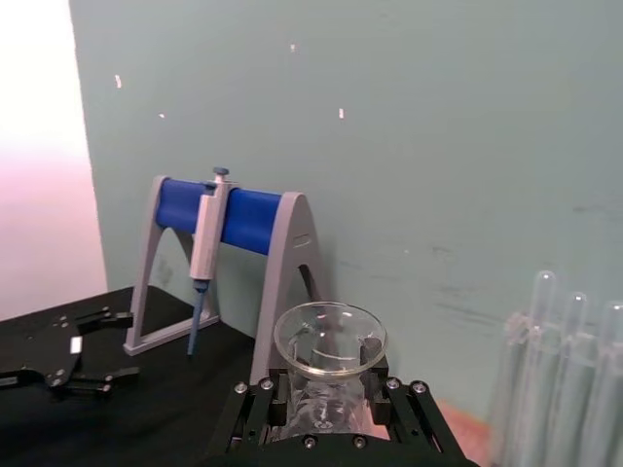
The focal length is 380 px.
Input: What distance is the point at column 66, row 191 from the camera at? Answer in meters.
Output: 0.958m.
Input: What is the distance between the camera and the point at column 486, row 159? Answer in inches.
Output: Roughly 13.8in from the viewpoint.
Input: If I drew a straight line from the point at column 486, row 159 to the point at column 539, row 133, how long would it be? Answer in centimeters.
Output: Somewhere around 4.7cm.
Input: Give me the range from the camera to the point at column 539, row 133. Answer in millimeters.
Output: Approximately 317mm.
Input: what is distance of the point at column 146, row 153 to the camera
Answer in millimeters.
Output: I'd say 782mm.
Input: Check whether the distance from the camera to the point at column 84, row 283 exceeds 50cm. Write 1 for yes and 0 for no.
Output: 1
